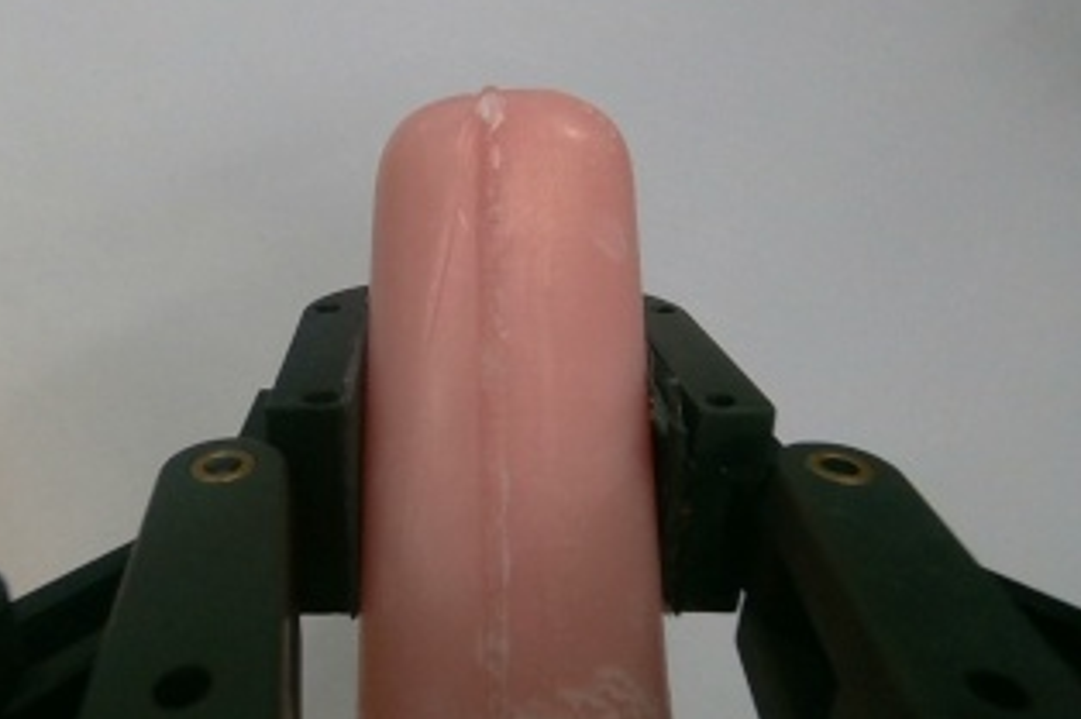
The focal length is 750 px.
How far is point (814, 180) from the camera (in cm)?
24.2
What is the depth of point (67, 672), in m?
0.06
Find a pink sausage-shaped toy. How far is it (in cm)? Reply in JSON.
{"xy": [514, 686], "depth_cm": 7.1}
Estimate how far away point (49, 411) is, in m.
0.19
